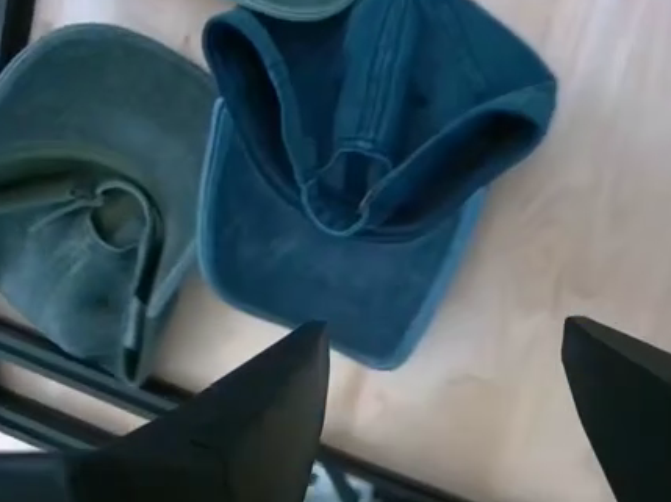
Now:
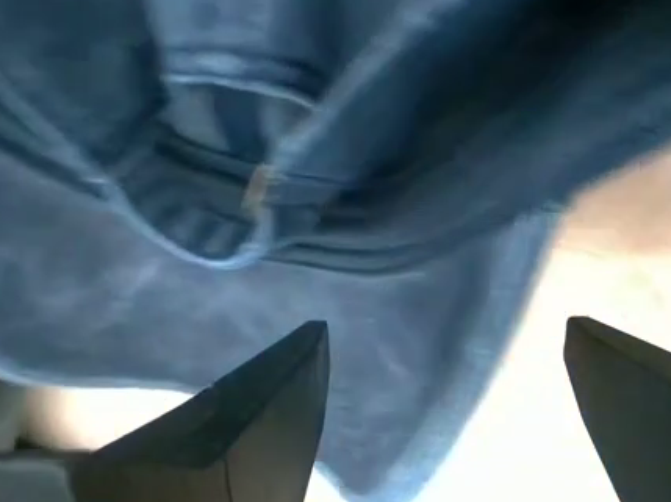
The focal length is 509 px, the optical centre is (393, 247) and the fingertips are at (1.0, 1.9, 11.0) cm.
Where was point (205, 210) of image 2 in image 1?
[332, 211]
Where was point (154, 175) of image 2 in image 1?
[314, 193]
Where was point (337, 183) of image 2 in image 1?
[396, 203]
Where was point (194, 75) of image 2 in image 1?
[352, 148]
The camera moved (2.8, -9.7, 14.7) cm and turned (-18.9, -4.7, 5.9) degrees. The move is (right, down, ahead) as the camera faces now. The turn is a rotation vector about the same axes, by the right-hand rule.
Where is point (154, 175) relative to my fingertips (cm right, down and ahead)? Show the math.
Same point in image 1: (314, 193)
Lens distortion: small
Without the rotation = (314, 193) rotated by (18.9, 4.7, -5.9) degrees = (337, 19)
Shift in x = 337 - 154 = 183 px
Pixels from centre = 337 - 393 = -56 px
Depth = (focal length * move right - pixels from centre * move ahead) / shift = (509 * 2.8 - (-56) * 14.7) / 183 = (1425.2 - (-823.2)) / 183 = 2248.4 / 183 = 12.3 cm
Right of the camera = (x - centre x) * depth / focal length = (154 - 393) * 12.3 / 509 = -5.8 cm
Down from the camera = (y - centre y) * depth / focal length = (175 - 247) * 12.3 / 509 = -1.7 cm
From the fingertips = (right, down, depth) - fingertips = (-5.8, -1.7, 12.3) - (1.0, 1.9, 11.0) = (-6.8, -3.6, 1.3) cm
Is that point where the fingertips would close? no
